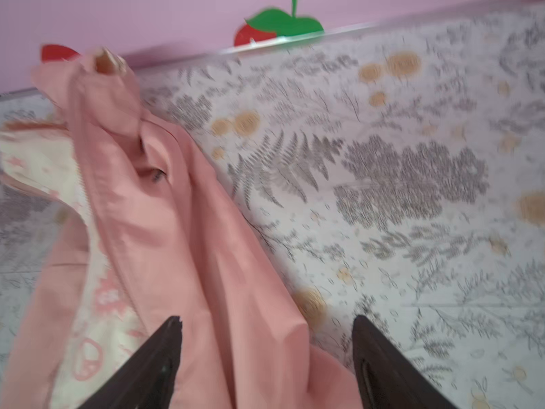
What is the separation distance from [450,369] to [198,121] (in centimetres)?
39.7

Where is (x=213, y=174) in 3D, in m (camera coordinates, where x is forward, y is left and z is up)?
(0.294, 0.077, 0.036)

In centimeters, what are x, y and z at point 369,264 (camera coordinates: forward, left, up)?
(24.6, -10.2, -5.9)

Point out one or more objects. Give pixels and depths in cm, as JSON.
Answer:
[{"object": "peace sign", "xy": [87, 357], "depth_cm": 19.8}]

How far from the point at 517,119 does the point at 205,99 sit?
38.6 centimetres

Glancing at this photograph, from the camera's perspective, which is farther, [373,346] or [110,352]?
[110,352]

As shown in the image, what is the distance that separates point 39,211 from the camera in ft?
1.246

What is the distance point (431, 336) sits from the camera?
0.219 metres

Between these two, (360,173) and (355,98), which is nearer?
(360,173)

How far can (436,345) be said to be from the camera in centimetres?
21.7

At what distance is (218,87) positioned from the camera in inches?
13.92

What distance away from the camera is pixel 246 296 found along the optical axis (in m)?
0.216

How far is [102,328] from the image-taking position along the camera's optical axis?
20.3 cm

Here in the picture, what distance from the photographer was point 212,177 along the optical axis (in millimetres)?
288

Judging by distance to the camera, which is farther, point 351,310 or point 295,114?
point 295,114

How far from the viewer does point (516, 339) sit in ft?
0.674

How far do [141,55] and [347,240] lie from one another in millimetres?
469

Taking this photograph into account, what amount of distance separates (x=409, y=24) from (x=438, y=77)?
0.087 metres
